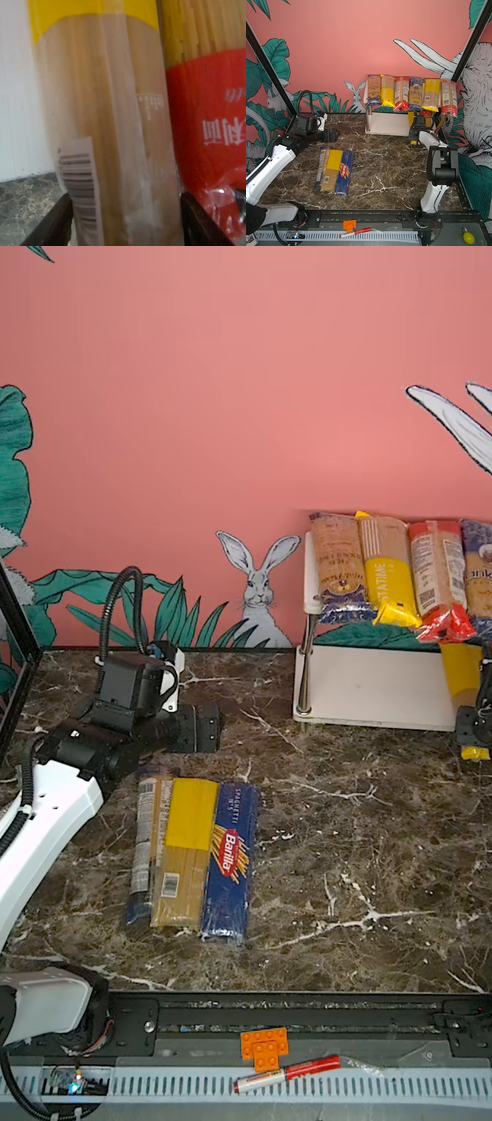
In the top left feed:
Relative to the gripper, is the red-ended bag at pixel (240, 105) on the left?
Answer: No.
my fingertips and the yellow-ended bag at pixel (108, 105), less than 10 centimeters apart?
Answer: Yes.
